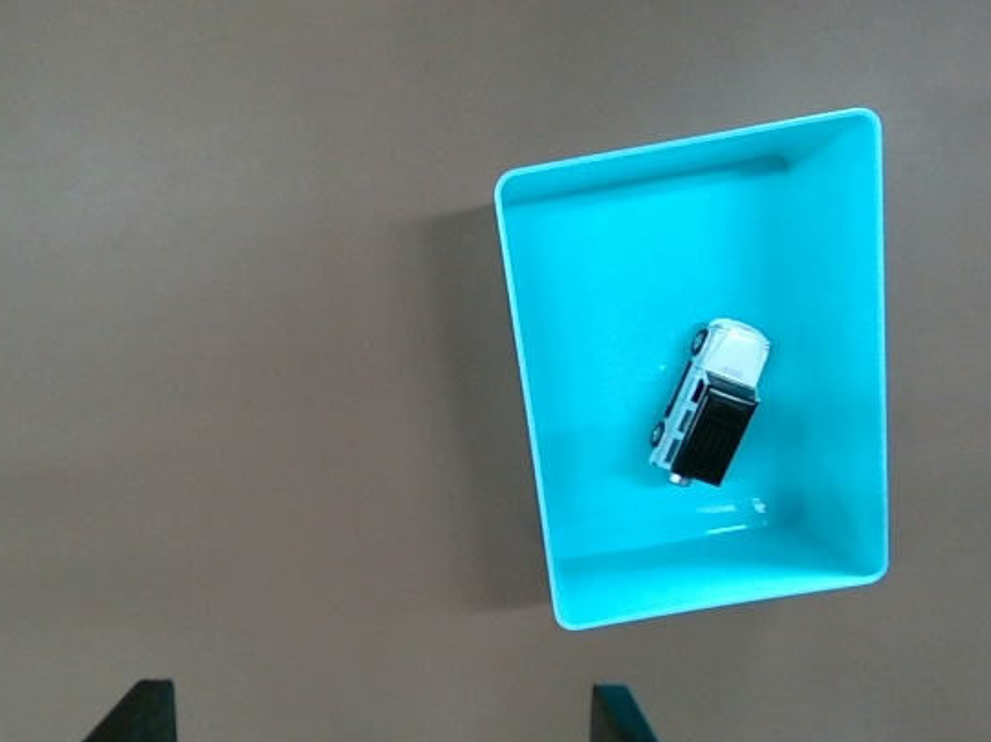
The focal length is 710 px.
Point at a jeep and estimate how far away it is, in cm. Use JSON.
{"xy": [706, 405], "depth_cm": 52.8}
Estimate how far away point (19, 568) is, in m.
0.614
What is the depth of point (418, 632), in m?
0.629
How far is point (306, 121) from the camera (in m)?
0.530
